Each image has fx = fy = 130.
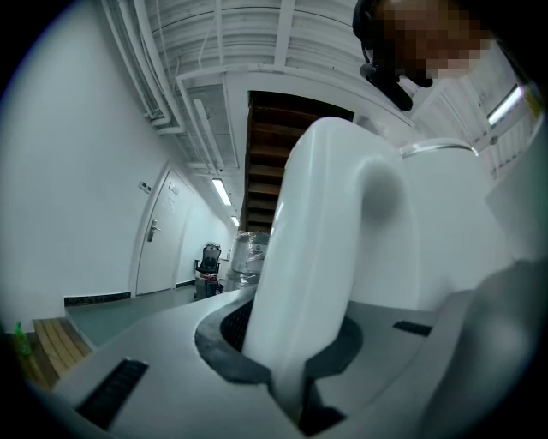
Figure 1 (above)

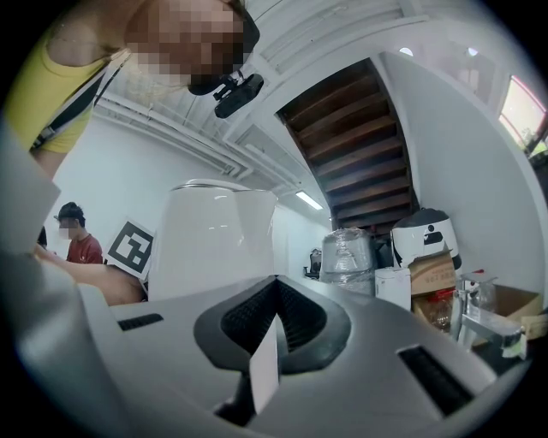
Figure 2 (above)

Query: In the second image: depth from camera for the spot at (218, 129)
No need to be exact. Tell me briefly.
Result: Around 1.7 meters.
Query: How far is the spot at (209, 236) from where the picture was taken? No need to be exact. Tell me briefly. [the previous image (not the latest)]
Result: Estimated at 3.9 meters.
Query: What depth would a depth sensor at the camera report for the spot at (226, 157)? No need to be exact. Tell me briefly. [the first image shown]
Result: It's 2.3 meters away.
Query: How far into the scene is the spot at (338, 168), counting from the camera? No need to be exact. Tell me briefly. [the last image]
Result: 1.6 meters, roughly.
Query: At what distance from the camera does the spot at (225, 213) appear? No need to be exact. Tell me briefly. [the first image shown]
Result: Looks like 4.5 meters.
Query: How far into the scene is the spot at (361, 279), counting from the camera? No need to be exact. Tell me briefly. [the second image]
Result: Roughly 1.0 meters.
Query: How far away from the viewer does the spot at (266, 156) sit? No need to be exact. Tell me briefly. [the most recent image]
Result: About 1.9 meters.
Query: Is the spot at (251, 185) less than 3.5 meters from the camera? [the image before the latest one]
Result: yes
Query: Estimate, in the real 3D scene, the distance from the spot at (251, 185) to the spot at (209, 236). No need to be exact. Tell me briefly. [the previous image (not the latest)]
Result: Around 2.8 meters.
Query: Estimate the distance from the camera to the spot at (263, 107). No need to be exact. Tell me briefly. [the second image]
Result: I'd estimate 1.2 meters.
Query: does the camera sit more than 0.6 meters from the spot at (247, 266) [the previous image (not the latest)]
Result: yes
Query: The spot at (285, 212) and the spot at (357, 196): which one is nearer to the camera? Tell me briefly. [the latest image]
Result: That's the spot at (357, 196).
